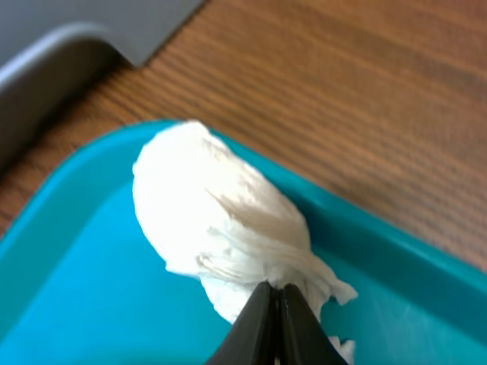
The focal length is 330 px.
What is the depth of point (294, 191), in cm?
10.5
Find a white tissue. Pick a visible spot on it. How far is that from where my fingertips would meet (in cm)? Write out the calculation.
Where the fingertips would meet: pixel (275, 302), depth ~ 9.5 cm
White tissue: pixel (225, 229), depth ~ 9.6 cm
Ahead = object depth - fingertip depth = 9.6 - 9.5 = 0.1 cm
Right of the fingertips ~ -1.4 cm
Down from the fingertips ~ -2.1 cm
Total distance = sqrt(ahead**2 + right**2 + down**2) = sqrt(0.1**2 + (-1.4)**2 + (-2.1)**2) = 2.5 cm
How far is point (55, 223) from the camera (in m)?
0.12
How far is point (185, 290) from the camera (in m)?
0.12
